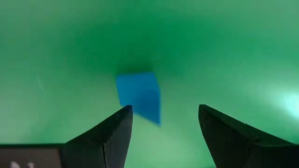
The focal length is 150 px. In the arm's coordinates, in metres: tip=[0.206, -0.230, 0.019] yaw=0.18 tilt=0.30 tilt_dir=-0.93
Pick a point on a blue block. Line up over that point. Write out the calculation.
Blue block: pixel (139, 95)
Spot straight below the gripper: (159, 91)
Gap right in the picture ≈ -0.018 m
Gap up in the picture ≈ 0.009 m (measured in the arm's xy plane; from this camera angle, the point appears below the landing spot)
Picture right, in the arm's axes = (cos(yaw), sin(yaw)) = (cos(0.18), sin(0.18)) = (0.984, 0.179)
Picture up, in the arm's axes = (-sin(yaw), cos(yaw)) = (-0.179, 0.984)
Move = gap right · picture right + gap up · picture up = -0.018 · (0.984, 0.179) + 0.009 · (-0.179, 0.984) = (-0.019, 0.006) m
Target = tip + move = (0.206, -0.230) + (-0.019, 0.006) = (0.187, -0.224) m
Distance to move = √((-0.019)² + 0.006²) = 0.01992 m
Lined up before the move (within 0.02 m)? 0.01992 < 0.02, so yes
